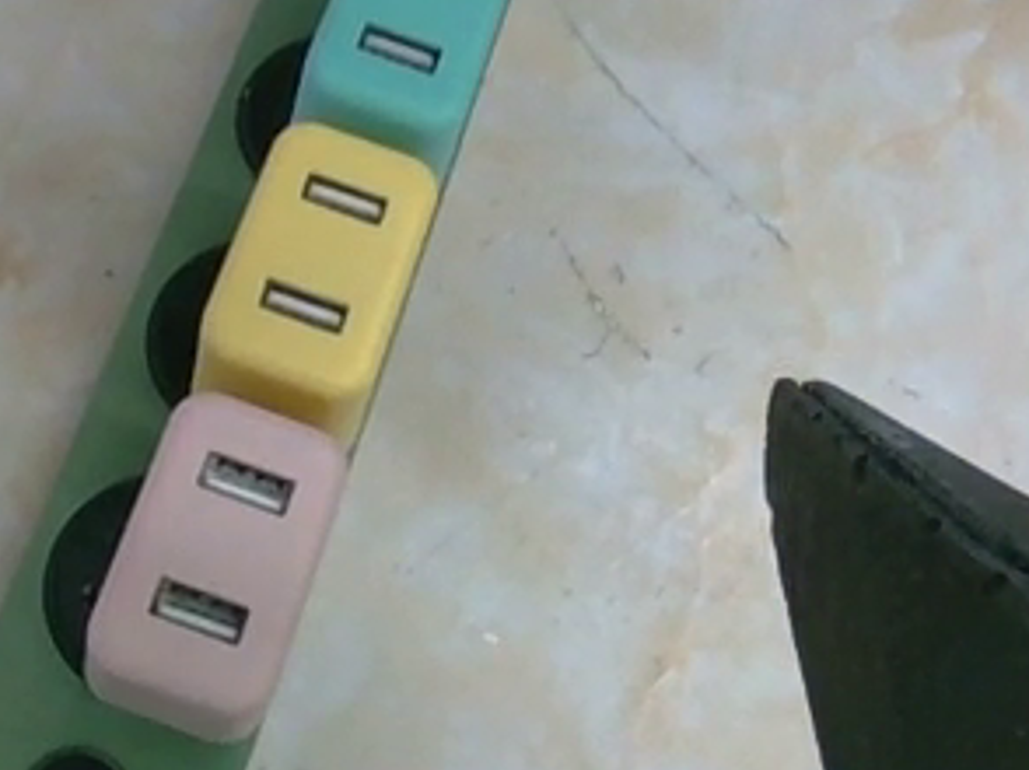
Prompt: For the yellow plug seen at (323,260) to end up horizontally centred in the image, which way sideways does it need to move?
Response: right

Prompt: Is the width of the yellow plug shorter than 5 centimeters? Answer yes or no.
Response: yes

